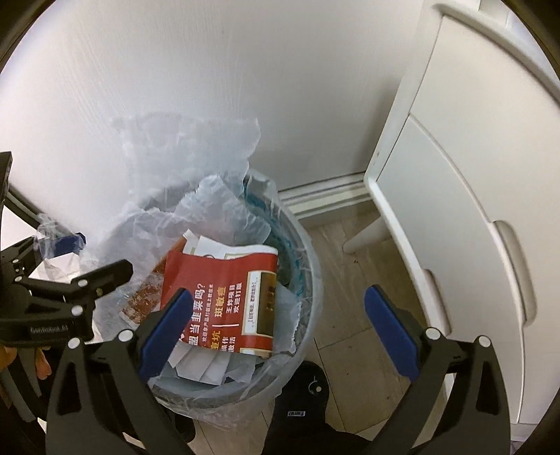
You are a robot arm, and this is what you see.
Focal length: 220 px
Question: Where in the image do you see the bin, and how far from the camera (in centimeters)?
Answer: [311, 308], 18.5cm

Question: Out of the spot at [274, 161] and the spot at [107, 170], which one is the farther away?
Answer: the spot at [274, 161]

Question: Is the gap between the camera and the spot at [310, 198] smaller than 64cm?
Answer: yes

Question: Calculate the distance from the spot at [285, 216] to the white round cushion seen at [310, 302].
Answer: This image doesn't seem to have a white round cushion in it.

